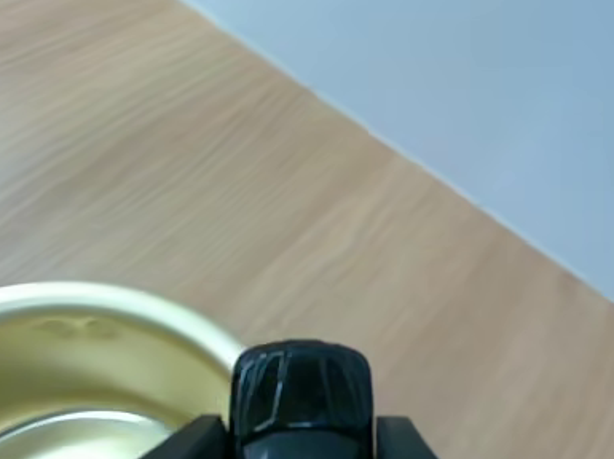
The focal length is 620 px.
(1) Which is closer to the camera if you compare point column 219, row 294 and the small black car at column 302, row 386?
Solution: small black car at column 302, row 386
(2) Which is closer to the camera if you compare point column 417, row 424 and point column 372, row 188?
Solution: point column 417, row 424
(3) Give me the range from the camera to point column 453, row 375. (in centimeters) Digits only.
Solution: 31.1
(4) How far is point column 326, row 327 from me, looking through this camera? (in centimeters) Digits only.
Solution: 31.8
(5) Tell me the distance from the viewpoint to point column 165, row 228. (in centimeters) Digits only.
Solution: 34.1
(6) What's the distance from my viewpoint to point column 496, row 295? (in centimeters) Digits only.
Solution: 34.8
